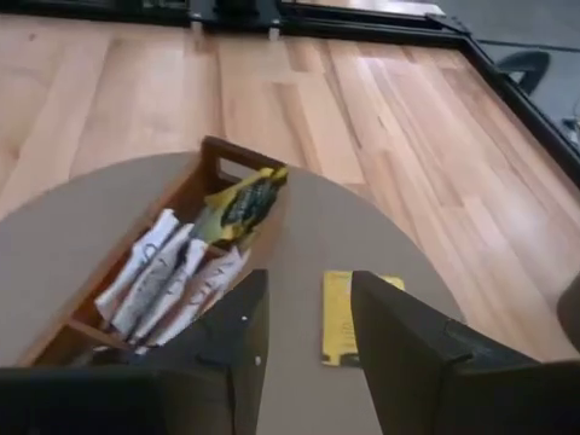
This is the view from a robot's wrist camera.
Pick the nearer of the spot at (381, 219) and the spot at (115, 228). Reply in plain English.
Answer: Checking the spot at (381, 219) against the spot at (115, 228), the one with less depth is the spot at (115, 228).
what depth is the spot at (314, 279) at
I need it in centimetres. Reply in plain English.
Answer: The spot at (314, 279) is at a depth of 30.3cm.
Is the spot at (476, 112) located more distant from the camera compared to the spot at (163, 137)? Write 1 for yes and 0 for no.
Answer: 1
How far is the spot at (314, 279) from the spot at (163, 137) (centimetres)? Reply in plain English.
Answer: A string stretched from the spot at (314, 279) to the spot at (163, 137) would measure 21.0cm.
